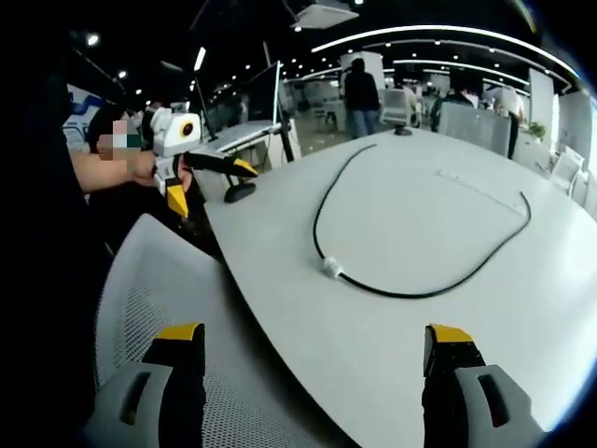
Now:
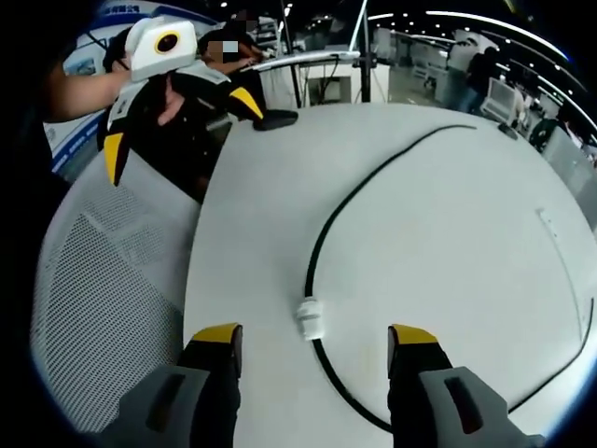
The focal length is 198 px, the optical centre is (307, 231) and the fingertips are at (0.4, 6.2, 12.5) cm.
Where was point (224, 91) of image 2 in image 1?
[229, 163]
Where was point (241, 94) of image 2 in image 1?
[241, 163]
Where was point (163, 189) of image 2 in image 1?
[189, 251]
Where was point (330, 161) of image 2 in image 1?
[294, 204]
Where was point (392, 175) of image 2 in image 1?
[335, 196]
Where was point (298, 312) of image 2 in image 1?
[323, 268]
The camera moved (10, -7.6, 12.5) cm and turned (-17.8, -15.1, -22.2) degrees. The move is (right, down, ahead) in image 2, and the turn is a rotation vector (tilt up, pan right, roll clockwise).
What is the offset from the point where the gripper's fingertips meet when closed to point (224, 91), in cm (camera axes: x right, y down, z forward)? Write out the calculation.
Same point in image 1: (229, 163)
Lens distortion: too large to triangulate
Depth by eye ≈ 15.7 cm
Right of the camera ≈ -8.8 cm
Down from the camera ≈ -14.8 cm
From the fingertips = (right, down, depth) - fingertips = (-8.8, -14.8, 15.7) - (0.4, 6.2, 12.5) = (-9.2, -21.0, 3.2) cm
If I closed now, would that point be between the fingertips? no
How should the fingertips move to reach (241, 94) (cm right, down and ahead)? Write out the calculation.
Same point in image 1: (241, 163)
Lens distortion: too large to triangulate
Depth by eye ≈ 16.2 cm
Right of the camera ≈ -6.9 cm
Down from the camera ≈ -14.3 cm
From the fingertips = (right, down, depth) - fingertips = (-6.9, -14.3, 16.2) - (0.4, 6.2, 12.5) = (-7.3, -20.5, 3.7) cm
If I closed now, would that point be between the fingertips? no
